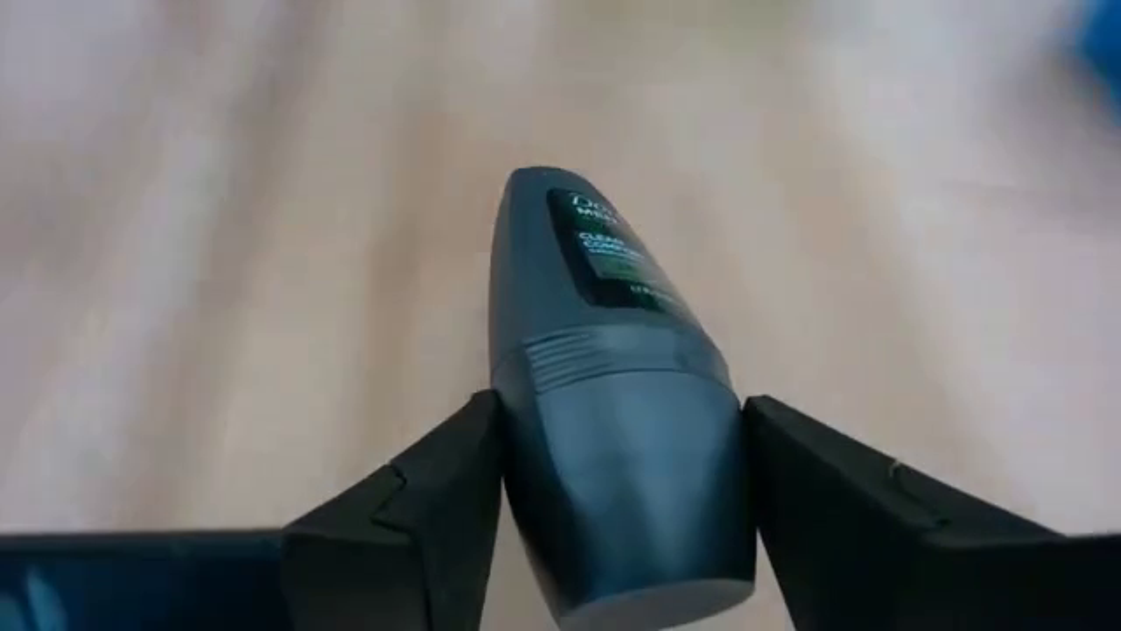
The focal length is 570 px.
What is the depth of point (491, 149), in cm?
20.0
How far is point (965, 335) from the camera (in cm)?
18.2
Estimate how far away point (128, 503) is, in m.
0.13
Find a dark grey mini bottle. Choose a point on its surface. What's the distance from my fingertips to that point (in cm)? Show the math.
Where the fingertips would meet: pixel (618, 417), depth ≈ 10.9 cm
Dark grey mini bottle: pixel (608, 370), depth ≈ 8.6 cm
Forward = object depth - fingertip depth = 8.6 - 10.9 = -2.3 cm
Right of the fingertips ≈ -0.4 cm
Down from the fingertips ≈ -1.1 cm
Distance = √(forward² + right² + down²) = √((-2.3)² + (-0.4)² + (-1.1)²) = 2.6 cm
